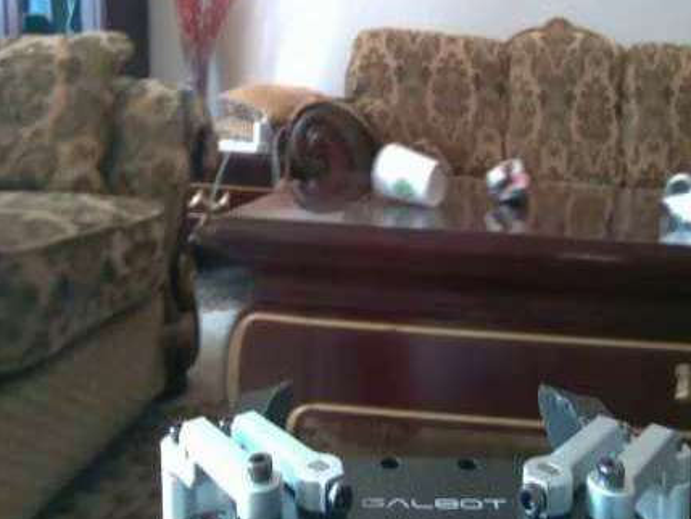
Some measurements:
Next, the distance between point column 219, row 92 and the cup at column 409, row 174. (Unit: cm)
223.9 cm.

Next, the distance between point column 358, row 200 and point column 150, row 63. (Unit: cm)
241.5 cm.

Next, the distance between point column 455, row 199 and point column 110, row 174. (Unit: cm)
94.4 cm.

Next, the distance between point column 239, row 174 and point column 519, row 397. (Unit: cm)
153.6 cm.

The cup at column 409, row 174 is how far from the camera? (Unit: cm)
82.1 cm.

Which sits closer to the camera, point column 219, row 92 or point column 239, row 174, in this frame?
Point column 239, row 174.

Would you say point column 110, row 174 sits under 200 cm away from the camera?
Yes.

